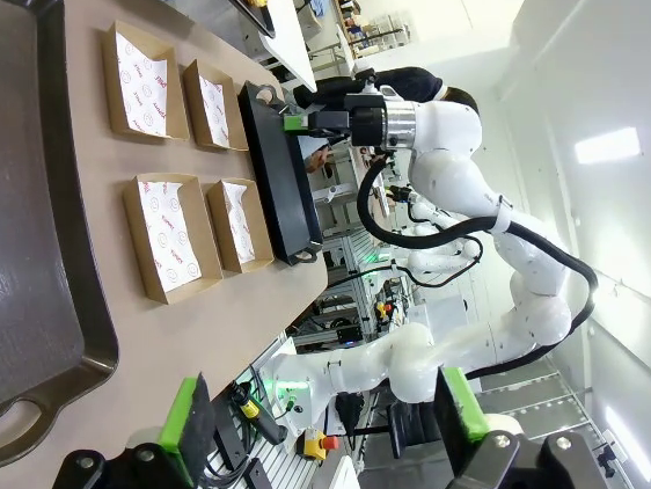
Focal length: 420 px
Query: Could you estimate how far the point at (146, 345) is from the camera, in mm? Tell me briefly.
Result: Looking through the camera, the point at (146, 345) is about 409 millimeters away.
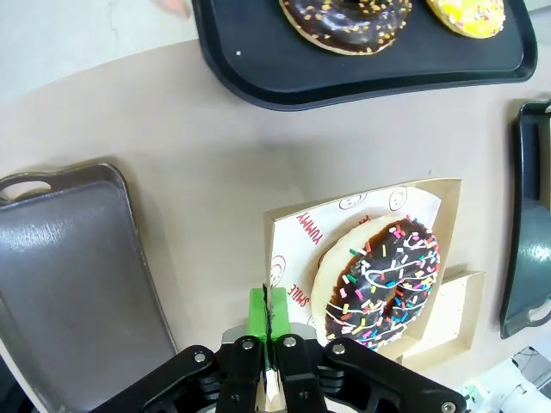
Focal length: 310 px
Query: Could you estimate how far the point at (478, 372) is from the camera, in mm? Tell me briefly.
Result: Looking through the camera, the point at (478, 372) is about 449 millimeters away.
